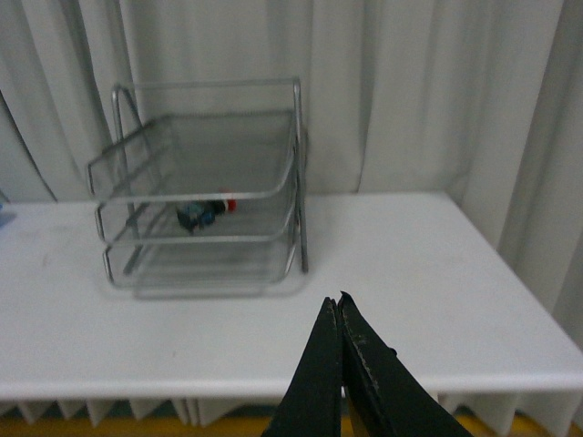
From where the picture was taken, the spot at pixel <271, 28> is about 60.0 centimeters away.
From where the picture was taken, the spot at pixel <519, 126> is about 60.9 centimeters away.
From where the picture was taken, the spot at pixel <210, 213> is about 64.0 centimeters away.
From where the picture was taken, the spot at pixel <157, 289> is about 52.7 centimeters away.
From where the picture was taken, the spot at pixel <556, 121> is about 63.0 centimeters away.
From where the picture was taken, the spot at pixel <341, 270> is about 54.7 centimeters away.
